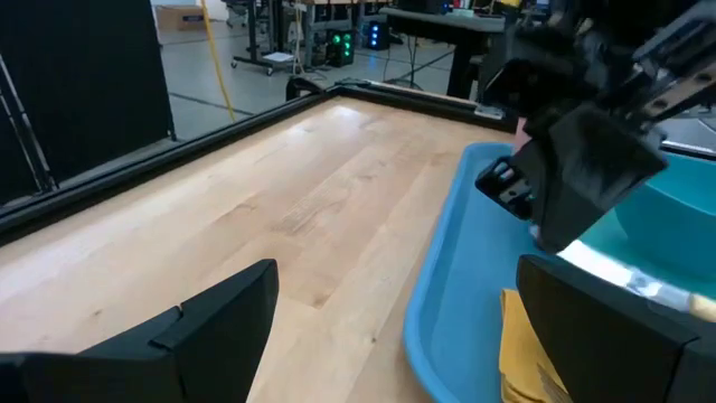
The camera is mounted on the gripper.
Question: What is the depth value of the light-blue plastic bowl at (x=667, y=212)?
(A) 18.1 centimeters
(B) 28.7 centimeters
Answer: B

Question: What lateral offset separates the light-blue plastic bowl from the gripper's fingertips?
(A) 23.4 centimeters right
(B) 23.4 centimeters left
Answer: A

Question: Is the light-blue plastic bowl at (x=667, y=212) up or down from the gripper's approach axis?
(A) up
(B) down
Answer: B

